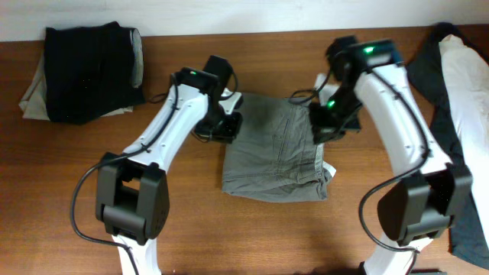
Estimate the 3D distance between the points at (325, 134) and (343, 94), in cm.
9.6
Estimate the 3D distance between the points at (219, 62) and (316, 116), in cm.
22.2
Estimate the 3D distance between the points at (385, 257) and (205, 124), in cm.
42.2
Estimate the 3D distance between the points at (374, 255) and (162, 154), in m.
0.434
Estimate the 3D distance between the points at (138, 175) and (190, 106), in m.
0.139
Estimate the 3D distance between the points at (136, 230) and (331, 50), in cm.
47.3
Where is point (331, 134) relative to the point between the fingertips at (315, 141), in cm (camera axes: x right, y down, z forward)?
1.7, -1.5, -8.4
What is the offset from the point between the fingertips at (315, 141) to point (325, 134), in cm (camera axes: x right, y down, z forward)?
0.3, -1.6, -8.8
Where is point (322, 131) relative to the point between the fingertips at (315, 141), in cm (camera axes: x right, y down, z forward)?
-0.6, -2.1, -9.7
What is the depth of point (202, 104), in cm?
59.2
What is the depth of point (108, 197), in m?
0.495
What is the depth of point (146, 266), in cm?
59.7
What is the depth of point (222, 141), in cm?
78.4
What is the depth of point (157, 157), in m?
0.496
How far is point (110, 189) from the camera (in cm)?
48.9
